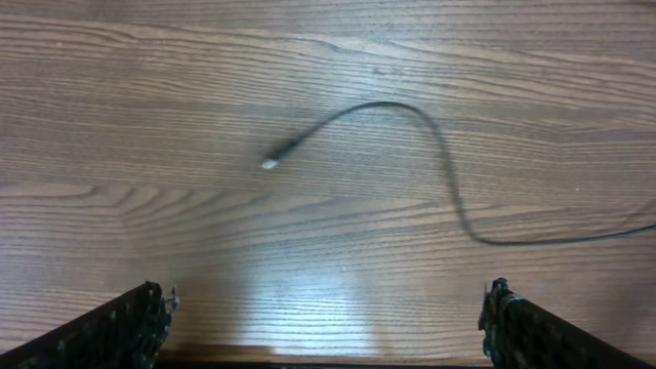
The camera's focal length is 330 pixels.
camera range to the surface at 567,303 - 15.6 in
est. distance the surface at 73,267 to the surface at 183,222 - 5.3 in
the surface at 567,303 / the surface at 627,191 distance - 5.8 in
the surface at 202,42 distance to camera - 12.8 in
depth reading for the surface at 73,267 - 14.2 in
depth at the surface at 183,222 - 14.1 in
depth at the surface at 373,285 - 15.0 in
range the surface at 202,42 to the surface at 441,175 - 11.0 in
